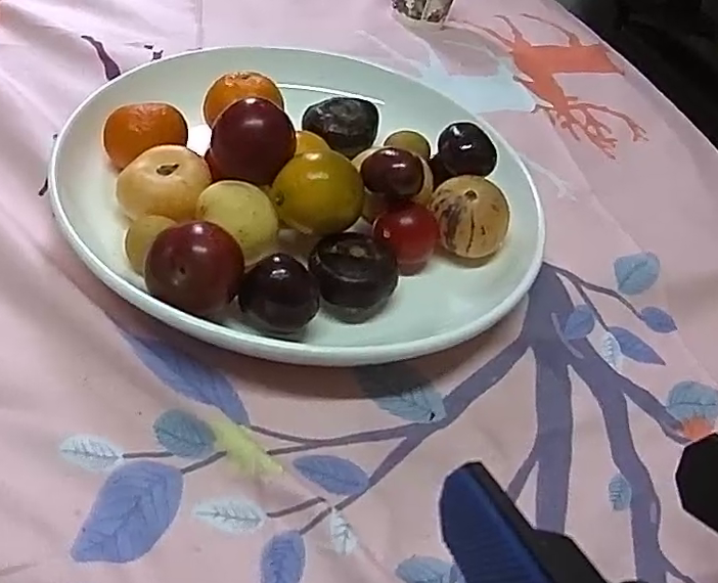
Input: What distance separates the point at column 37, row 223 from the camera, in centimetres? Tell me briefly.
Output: 28.6 cm, roughly.
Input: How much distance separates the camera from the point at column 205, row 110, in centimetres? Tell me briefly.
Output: Around 34.1 cm.
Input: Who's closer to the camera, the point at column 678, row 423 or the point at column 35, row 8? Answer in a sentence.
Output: The point at column 678, row 423 is in front.
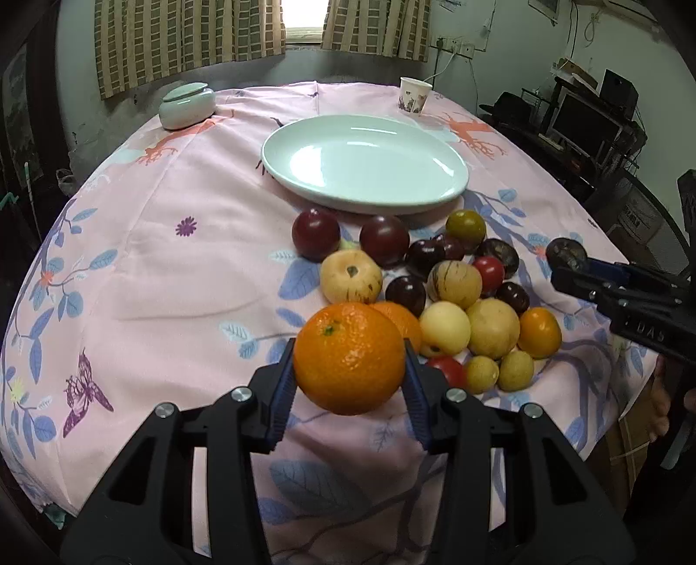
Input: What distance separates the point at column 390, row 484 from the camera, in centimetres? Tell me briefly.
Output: 10.4 cm, roughly.
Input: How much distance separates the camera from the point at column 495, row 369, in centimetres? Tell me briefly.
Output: Around 14.6 cm.
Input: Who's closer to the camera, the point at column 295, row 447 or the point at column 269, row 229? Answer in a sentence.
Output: The point at column 295, row 447 is in front.
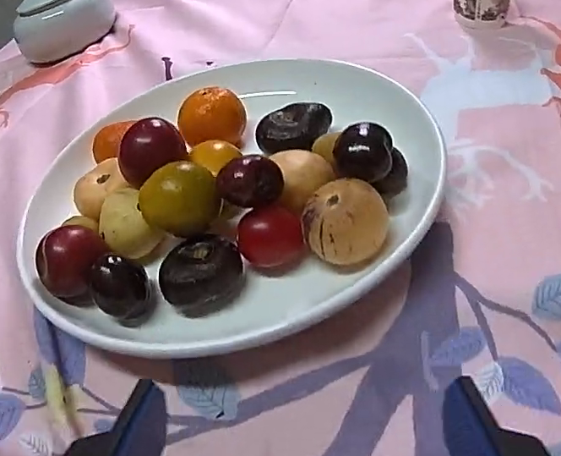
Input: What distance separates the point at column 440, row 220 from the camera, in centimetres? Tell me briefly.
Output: 27.7 cm, roughly.
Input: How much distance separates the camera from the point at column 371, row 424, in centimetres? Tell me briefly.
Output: Around 20.1 cm.
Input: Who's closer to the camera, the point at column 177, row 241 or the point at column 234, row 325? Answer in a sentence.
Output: The point at column 234, row 325 is in front.
